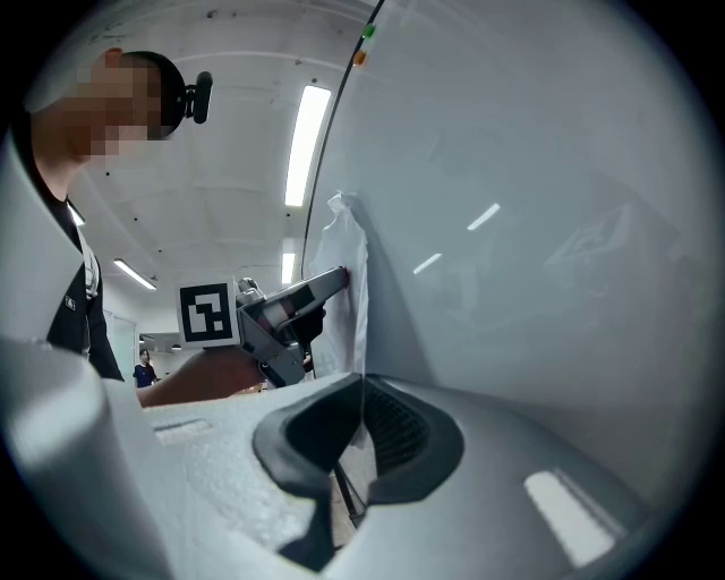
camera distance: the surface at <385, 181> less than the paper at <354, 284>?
yes
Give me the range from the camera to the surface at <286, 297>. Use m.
0.186
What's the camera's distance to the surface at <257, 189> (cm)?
225.5
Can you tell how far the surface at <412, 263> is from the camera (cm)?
11.1
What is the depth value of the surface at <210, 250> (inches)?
119.3
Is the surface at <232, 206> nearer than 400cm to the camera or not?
yes
